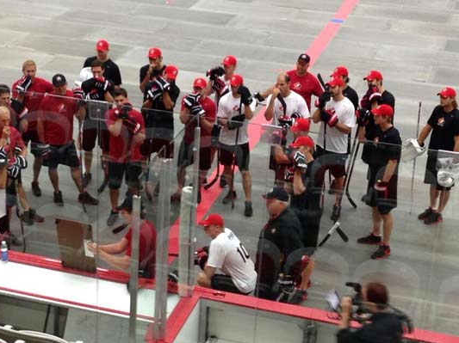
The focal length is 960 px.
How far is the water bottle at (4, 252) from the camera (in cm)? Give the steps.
Endpoints: (3, 240), (4, 261)
Actual size: about 22.4 cm
Apparent size = sqrt((4 - 3)^2 + (261 - 240)^2) = 21 px
Depth = focal length * actual size / apparent size = 960 * 22.4 / 21 = 1024.0 cm
